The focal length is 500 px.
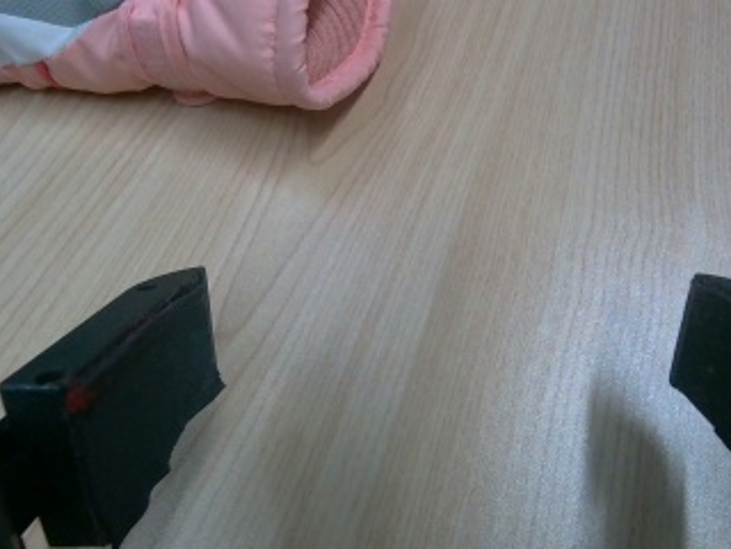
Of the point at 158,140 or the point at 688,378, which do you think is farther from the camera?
the point at 158,140

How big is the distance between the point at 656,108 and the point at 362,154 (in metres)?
0.093

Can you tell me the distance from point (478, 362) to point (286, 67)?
93 millimetres

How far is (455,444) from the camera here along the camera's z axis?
0.105 meters

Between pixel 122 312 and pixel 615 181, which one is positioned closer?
pixel 122 312

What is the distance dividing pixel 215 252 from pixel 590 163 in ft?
0.359

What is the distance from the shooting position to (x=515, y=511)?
9.7 centimetres

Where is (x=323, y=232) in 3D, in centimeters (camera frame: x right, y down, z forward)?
(-1.1, -1.2, 13.8)

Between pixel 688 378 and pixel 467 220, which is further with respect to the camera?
pixel 467 220

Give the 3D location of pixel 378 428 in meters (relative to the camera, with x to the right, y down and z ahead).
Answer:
(0.003, 0.034, 0.108)

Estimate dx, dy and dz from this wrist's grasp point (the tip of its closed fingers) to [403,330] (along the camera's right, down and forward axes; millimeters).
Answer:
(-8, 6, 7)

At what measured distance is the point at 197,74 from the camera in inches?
6.02

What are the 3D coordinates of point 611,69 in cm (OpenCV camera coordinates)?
(8.2, -6.8, 15.9)

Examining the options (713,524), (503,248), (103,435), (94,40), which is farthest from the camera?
(94,40)

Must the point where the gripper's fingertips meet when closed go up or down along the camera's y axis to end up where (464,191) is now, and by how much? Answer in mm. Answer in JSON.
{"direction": "up", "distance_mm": 31}

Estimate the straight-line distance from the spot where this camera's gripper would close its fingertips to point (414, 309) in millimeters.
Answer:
11

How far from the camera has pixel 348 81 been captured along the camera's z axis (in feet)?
0.500

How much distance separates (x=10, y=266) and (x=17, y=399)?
0.344ft

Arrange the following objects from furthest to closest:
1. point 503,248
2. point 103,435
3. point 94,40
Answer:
point 94,40, point 503,248, point 103,435

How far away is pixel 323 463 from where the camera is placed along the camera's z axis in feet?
0.348

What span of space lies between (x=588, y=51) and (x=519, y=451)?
0.137 meters

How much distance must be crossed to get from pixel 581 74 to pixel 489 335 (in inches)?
3.95

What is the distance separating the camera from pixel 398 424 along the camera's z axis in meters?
0.109

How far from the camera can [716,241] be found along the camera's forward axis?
0.122 m

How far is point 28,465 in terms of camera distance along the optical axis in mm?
63

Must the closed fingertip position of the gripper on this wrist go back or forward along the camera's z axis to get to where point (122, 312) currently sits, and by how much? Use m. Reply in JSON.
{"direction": "back", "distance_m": 0.035}

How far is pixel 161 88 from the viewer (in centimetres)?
18.1
